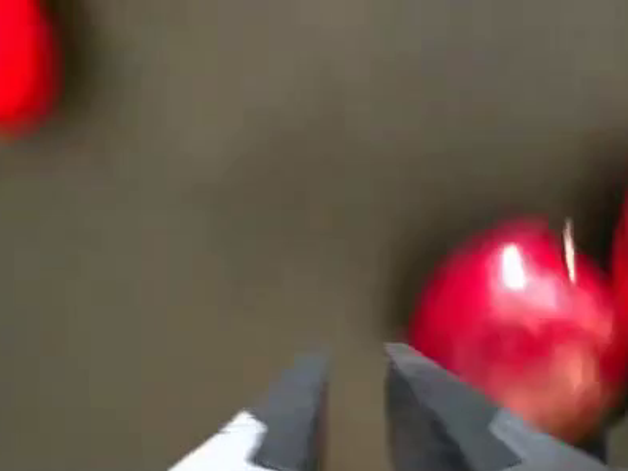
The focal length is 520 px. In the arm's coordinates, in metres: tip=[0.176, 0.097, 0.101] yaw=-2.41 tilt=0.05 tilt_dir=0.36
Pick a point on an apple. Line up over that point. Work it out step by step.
Apple: pixel (515, 325)
Where the gripper would land: (355, 232)
Offset right in the image ≈ 0.059 m
Offset up in the image ≈ -0.024 m
Image right, in the arm's axes = (cos(yaw), sin(yaw)) = (cos(-2.41), sin(-2.41)) = (-0.744, -0.668)
Image up, in the arm's axes = (-sin(yaw), cos(yaw)) = (0.668, -0.744)
Move = offset right × image right + offset up × image up = 0.059 × (-0.744, -0.668) + (-0.024) × (0.668, -0.744) = (-0.060, -0.022) m
Goal = tip + move = (0.176, 0.097) + (-0.060, -0.022) = (0.116, 0.075) m
Length of the move = √((-0.060)² + (-0.022)²) = 0.064 m
Already lined up (within 0.02 m)? 0.064 ≥ 0.02, so no
